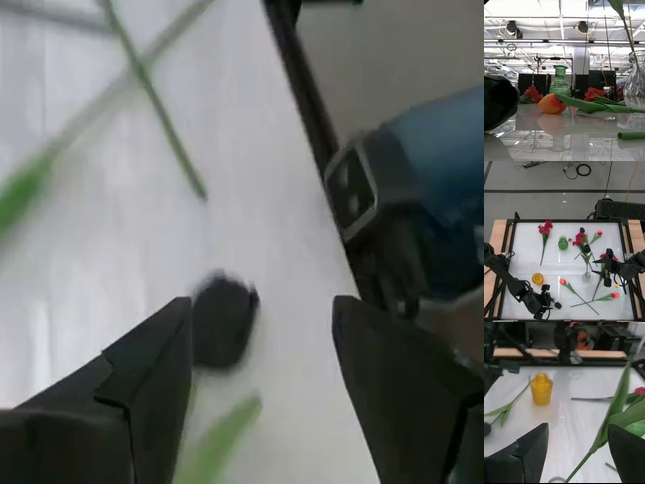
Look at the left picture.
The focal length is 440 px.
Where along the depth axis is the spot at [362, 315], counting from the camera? It's 9.1 centimeters away.
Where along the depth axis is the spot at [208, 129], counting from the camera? It's 27.7 centimeters away.
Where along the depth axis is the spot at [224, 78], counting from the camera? It's 29.4 centimeters away.
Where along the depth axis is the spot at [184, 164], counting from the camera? It's 26.5 centimeters away.
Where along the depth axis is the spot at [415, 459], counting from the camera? It's 7.1 centimeters away.
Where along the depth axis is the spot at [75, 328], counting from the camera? It's 21.7 centimeters away.
